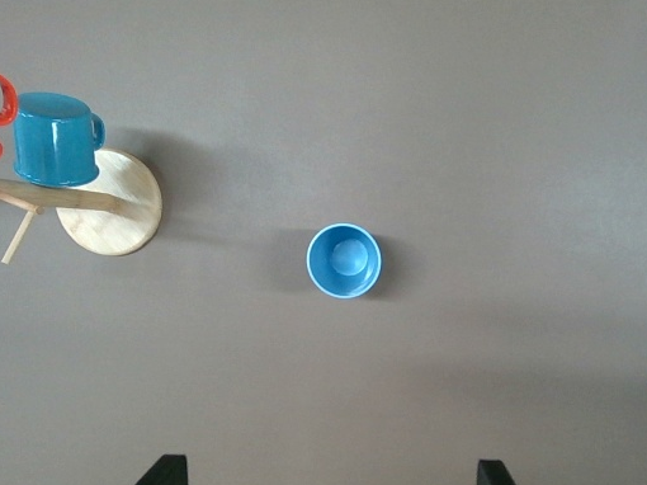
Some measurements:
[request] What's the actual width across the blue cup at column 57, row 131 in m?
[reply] About 0.087m.
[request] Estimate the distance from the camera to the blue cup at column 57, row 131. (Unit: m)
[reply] About 0.456m.
